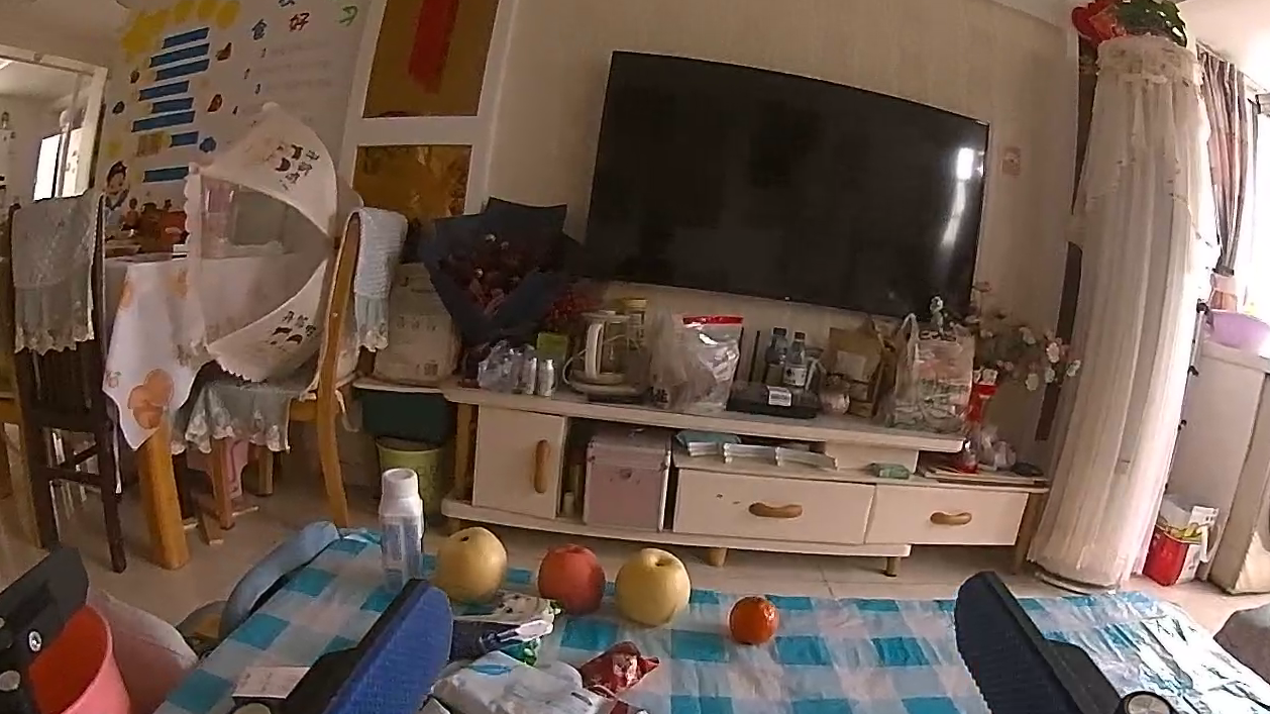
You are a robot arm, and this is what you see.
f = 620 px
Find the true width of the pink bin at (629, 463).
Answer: 212 millimetres.
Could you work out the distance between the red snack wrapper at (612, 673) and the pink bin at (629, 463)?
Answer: 1098 millimetres.
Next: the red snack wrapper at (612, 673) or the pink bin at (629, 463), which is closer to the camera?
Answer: The red snack wrapper.
